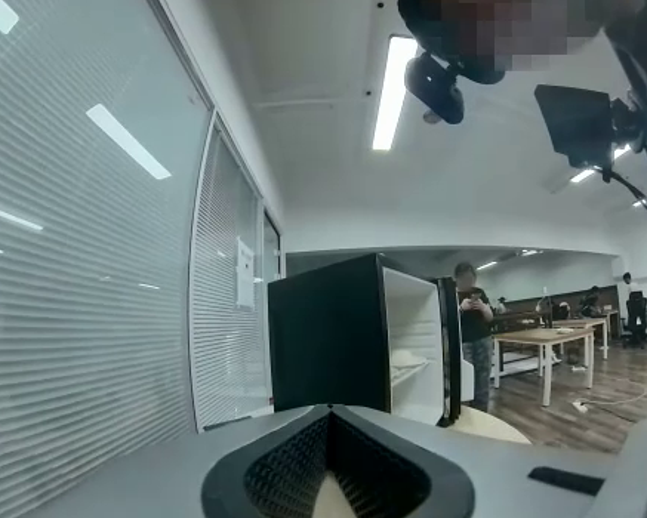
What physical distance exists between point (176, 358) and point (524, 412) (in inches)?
118.31

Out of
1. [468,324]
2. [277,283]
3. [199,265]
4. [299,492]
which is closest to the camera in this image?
[299,492]

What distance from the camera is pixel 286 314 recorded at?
1.746ft

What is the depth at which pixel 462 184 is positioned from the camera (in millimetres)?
3367

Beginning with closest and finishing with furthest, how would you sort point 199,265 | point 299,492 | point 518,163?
point 299,492 < point 199,265 < point 518,163

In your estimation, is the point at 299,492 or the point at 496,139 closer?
the point at 299,492

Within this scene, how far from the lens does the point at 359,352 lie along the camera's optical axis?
14.94 inches

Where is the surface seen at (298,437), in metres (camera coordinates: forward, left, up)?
(0.071, 0.010, -0.070)

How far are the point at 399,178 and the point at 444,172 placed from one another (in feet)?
2.473

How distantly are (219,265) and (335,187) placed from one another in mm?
2612

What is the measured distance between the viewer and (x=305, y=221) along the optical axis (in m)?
3.358

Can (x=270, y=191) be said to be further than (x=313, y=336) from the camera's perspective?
Yes

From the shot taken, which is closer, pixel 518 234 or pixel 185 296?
pixel 185 296

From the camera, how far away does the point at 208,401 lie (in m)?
0.842

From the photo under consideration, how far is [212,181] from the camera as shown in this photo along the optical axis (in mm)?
1252

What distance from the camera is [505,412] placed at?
62.70 inches

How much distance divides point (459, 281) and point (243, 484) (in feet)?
7.176

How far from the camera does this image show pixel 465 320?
1.684 m

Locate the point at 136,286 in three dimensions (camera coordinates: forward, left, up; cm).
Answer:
(62.0, 61.8, -6.8)

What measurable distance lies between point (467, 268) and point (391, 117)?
60.93 inches

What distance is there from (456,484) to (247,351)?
160.4cm

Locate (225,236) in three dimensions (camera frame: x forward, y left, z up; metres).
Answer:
(1.378, 0.617, 0.157)

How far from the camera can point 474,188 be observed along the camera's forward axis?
3333mm
